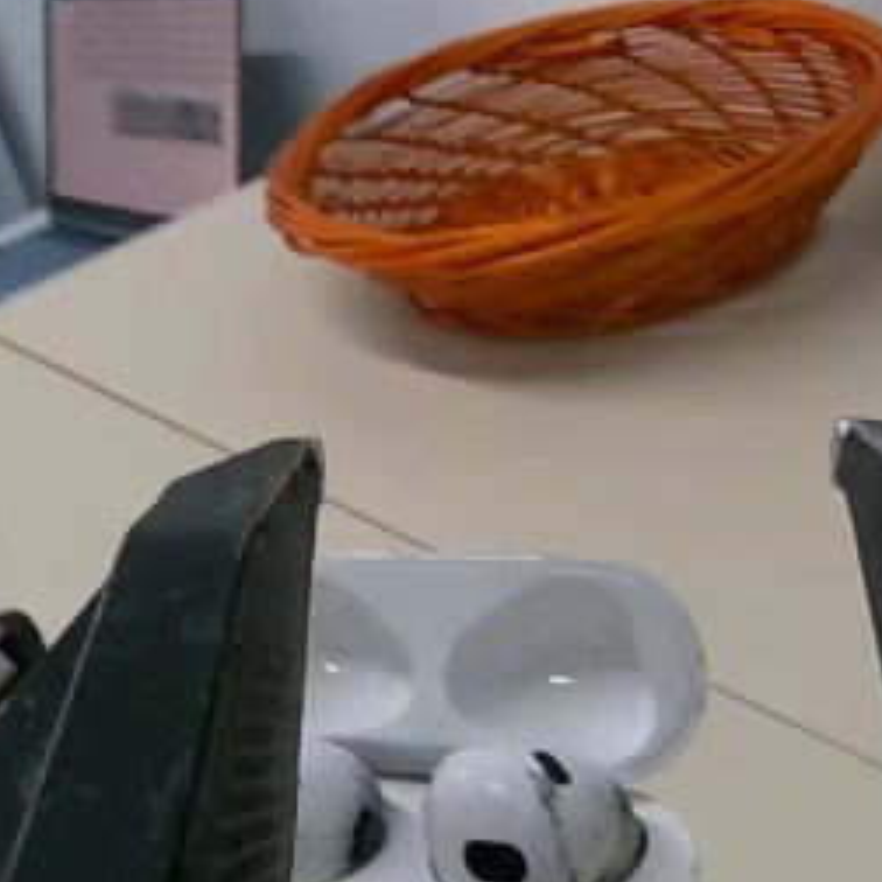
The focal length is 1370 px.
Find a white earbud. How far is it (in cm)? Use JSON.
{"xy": [337, 792], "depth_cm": 15.5}
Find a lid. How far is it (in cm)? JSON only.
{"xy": [439, 652], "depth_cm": 15.8}
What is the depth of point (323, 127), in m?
0.68
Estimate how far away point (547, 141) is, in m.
0.71
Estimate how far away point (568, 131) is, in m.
0.72
